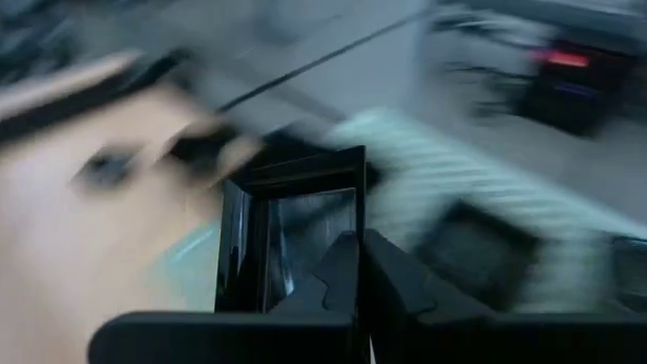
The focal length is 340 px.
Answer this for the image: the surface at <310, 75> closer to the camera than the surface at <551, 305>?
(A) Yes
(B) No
B
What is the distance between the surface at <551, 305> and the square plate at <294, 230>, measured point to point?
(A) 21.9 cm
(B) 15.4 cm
B
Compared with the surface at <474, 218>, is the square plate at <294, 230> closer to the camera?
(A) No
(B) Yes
B
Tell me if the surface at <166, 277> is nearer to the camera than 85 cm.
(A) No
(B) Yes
B
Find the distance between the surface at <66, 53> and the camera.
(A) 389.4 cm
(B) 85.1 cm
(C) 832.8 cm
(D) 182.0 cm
D
